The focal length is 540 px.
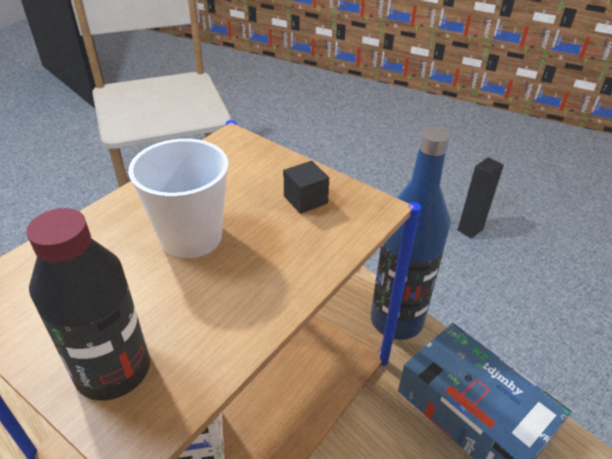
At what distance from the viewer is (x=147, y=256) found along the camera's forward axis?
46.6cm

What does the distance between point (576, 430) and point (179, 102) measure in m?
1.691

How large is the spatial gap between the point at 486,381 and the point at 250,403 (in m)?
0.278

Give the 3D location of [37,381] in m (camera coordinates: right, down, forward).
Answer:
(-0.185, 0.105, 0.375)

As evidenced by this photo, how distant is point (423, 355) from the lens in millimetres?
639

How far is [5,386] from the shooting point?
66.8 centimetres

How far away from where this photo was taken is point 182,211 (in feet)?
1.375

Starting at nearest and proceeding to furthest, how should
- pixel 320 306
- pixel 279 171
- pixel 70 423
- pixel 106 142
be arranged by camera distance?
pixel 70 423
pixel 320 306
pixel 279 171
pixel 106 142

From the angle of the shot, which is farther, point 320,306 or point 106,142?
point 106,142

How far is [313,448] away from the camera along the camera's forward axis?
603 millimetres

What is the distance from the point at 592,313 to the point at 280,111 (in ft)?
5.752

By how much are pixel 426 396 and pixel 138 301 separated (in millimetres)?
363

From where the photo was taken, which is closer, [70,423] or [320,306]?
[70,423]

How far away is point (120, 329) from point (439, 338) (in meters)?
0.434

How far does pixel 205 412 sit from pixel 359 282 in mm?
469

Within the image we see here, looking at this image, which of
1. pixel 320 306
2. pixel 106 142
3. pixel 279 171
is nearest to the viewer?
pixel 320 306

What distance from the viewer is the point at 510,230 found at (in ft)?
7.103

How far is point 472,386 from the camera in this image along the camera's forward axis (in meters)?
0.608

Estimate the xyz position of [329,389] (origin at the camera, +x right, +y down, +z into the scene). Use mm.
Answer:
(29, 196, 659)

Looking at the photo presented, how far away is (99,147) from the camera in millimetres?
2549

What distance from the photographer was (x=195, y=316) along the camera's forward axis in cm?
41.8

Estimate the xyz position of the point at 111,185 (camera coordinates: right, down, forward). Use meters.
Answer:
(-0.840, -0.192, 2.340)
